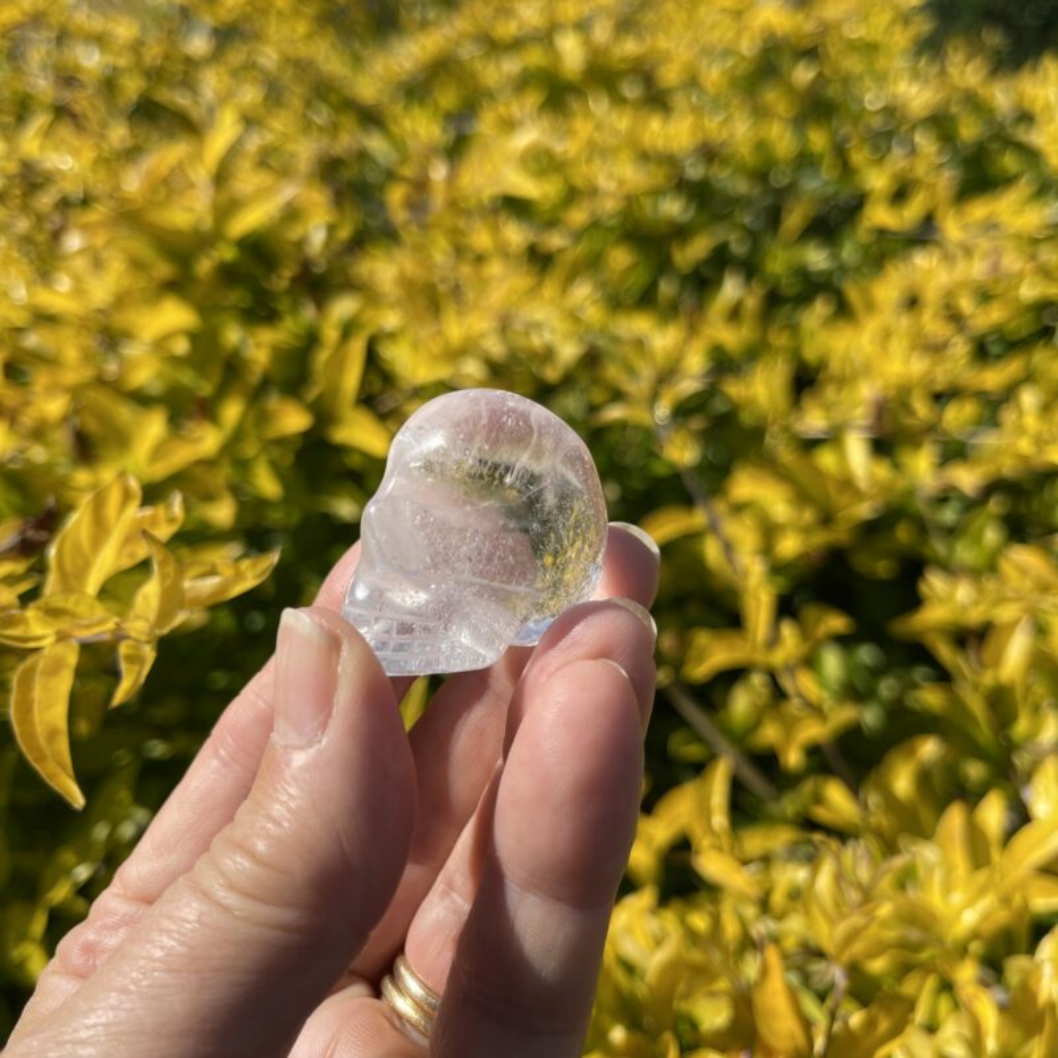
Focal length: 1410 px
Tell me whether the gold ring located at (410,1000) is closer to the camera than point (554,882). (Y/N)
N
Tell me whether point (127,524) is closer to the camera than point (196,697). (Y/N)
Y
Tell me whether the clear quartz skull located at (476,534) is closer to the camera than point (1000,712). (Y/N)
Y
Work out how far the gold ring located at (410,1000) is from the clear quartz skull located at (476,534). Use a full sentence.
Measured in 3D, the distance from the gold ring located at (410,1000) to the clear quartz skull located at (476,534) is 0.061 m.
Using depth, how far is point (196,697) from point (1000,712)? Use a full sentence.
The Euclidean distance from point (196,697) to point (1000,712) measures 0.124 m.
